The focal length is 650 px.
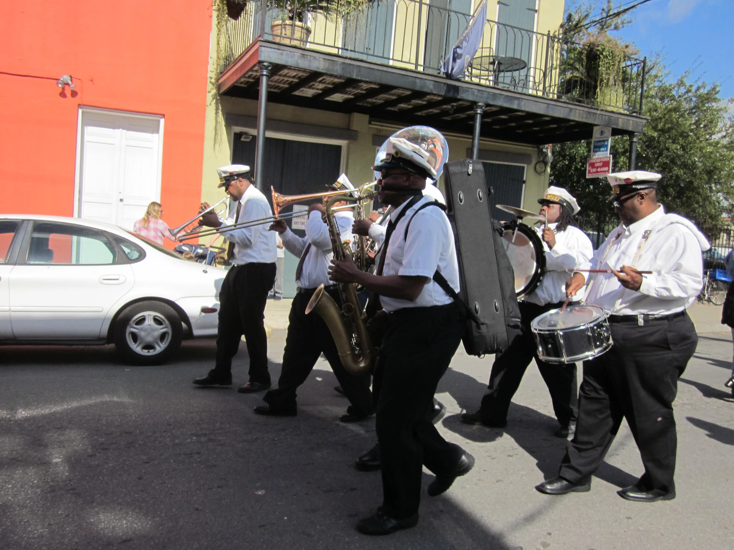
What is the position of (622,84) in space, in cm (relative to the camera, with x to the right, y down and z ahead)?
(508, -379, 1292)

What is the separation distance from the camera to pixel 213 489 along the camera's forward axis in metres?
3.62

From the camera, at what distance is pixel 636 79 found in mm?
13070

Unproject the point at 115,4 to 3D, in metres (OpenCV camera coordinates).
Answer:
(-4.04, -4.35, 10.42)

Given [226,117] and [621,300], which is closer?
[621,300]

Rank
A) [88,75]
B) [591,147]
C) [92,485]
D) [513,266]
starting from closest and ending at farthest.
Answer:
[92,485] < [513,266] < [88,75] < [591,147]

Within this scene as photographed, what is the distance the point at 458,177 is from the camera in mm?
3389

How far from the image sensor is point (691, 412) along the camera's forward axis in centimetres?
616

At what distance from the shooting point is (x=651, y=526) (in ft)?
11.6

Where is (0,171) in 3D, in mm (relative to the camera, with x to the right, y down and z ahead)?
(-5627, -1591, 9977)

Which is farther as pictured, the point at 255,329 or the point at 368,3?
the point at 368,3

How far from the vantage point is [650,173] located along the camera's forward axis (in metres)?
3.80

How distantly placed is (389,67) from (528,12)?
216 inches

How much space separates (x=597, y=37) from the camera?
12438 mm

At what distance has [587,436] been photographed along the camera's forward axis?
153 inches

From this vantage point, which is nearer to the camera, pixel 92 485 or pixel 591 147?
pixel 92 485

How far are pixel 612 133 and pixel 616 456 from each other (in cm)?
1055

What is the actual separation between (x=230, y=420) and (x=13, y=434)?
142cm

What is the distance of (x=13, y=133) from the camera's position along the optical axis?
9.98m

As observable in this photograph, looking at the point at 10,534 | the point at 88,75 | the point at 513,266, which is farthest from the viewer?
the point at 88,75

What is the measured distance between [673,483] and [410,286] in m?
2.19

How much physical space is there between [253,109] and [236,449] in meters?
8.36

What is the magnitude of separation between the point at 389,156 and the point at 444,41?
35.2 ft
